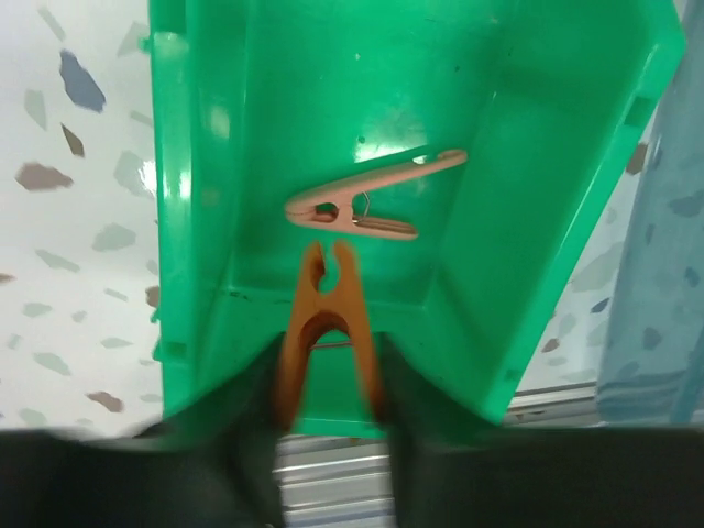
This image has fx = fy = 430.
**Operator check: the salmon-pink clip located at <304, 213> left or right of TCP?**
left

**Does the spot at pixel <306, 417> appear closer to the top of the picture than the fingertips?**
no

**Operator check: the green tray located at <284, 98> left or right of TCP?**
left

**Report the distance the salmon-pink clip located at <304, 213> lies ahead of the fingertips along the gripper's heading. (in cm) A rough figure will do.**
6 cm

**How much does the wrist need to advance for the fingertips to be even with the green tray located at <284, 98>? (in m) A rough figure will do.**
0.08 m

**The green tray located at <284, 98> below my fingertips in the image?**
no

